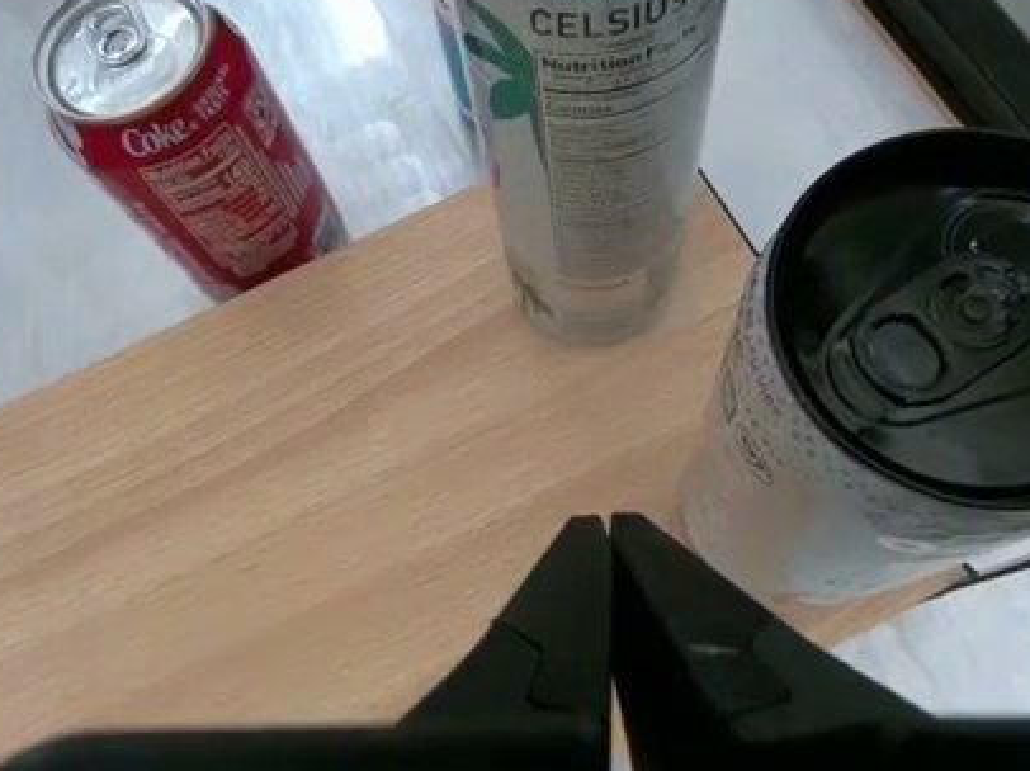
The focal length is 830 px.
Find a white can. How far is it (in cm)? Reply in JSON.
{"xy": [955, 389], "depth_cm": 11.1}
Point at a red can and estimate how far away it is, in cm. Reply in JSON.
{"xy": [171, 125], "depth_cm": 23.7}
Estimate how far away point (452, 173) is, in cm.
36.2
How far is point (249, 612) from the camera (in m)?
0.26
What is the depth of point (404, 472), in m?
0.27
